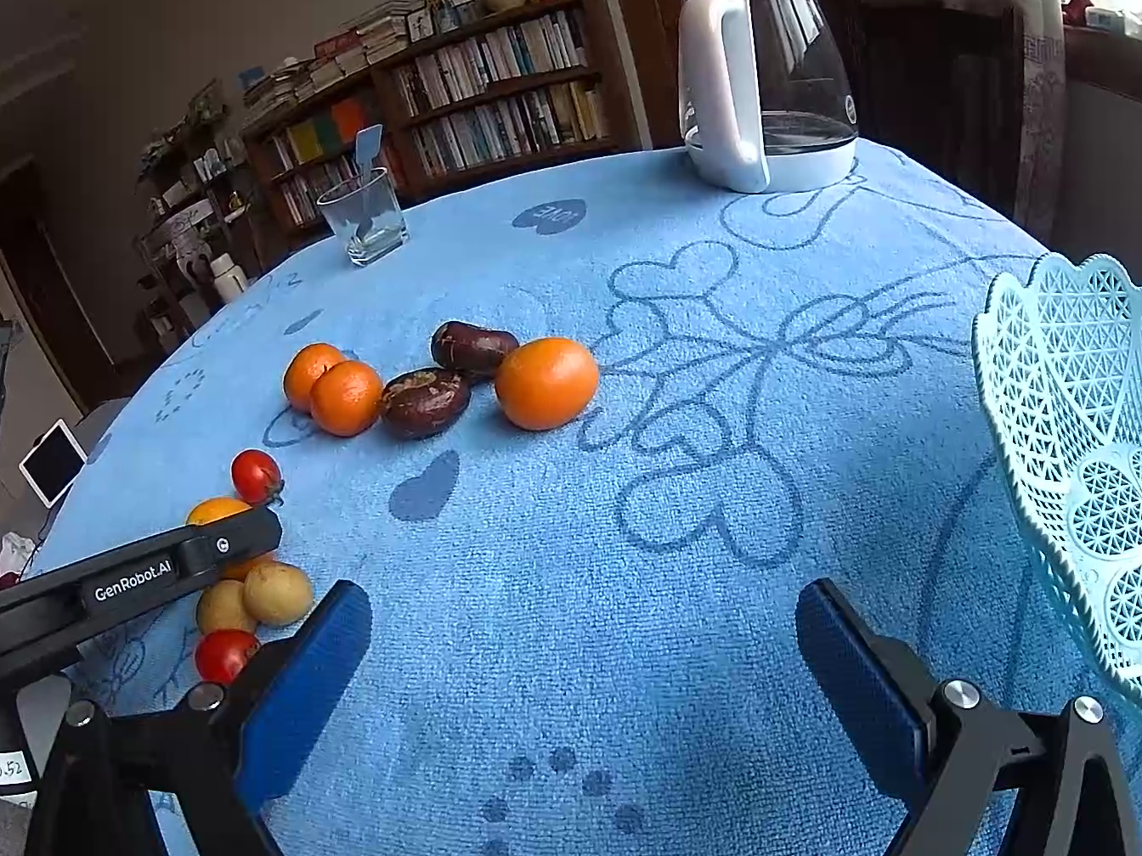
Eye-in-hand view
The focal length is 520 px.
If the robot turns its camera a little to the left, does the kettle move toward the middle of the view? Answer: no
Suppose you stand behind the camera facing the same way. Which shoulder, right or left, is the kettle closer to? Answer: right
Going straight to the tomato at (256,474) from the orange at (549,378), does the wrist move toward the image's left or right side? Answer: left
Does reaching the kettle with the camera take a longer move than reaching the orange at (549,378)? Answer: yes
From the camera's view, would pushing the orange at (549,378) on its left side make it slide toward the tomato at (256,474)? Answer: no
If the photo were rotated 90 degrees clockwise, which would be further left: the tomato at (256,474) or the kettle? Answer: the tomato
